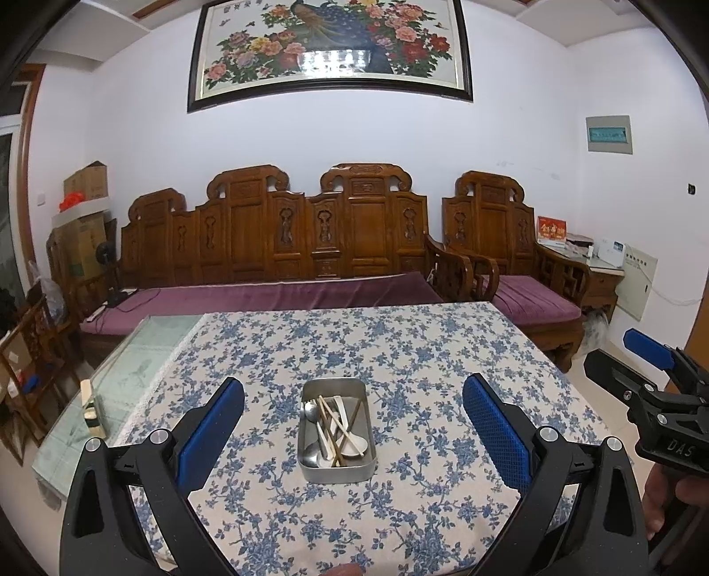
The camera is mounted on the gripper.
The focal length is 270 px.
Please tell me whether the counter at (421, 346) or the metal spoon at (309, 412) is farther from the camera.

the counter

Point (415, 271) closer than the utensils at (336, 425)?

no

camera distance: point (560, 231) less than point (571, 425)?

no

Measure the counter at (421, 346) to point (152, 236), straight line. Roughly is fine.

about 6 feet

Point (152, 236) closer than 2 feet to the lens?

no

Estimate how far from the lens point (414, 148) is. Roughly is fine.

about 5 feet

